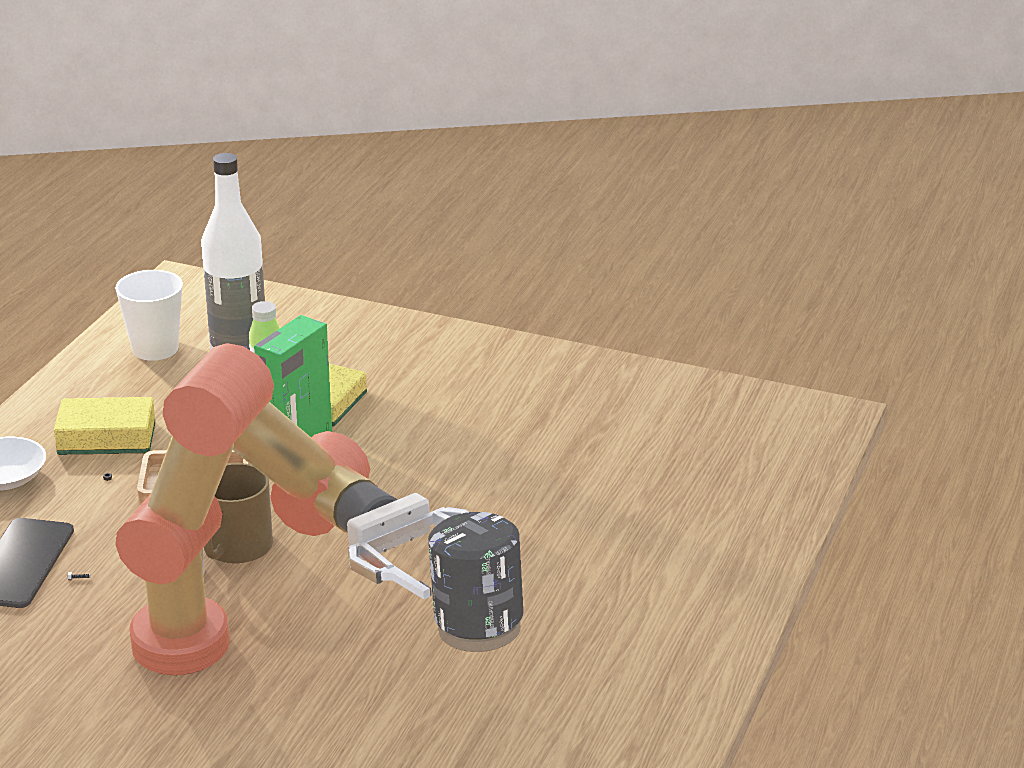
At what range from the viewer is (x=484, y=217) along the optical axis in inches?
197.08

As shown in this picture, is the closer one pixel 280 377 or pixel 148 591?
pixel 148 591

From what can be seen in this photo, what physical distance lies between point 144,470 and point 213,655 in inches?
14.56

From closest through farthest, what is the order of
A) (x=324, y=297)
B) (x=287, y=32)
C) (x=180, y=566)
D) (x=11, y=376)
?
(x=180, y=566)
(x=324, y=297)
(x=11, y=376)
(x=287, y=32)

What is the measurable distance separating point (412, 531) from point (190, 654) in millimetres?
274

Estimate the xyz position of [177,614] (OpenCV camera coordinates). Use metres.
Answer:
(-0.354, 0.244, 2.244)

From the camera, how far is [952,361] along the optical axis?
444.6cm

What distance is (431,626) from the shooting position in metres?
2.336

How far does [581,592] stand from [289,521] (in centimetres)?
34.5

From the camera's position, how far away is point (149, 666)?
89.02 inches

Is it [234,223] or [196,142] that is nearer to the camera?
[234,223]

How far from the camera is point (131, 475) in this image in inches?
101.88

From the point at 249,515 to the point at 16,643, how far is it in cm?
29.3

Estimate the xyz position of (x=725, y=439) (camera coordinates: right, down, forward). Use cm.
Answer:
(26.8, 7.0, 266.1)

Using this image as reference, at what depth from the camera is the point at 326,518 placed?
2.258 metres

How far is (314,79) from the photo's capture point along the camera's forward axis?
17.425 ft

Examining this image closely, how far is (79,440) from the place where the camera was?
261.5cm
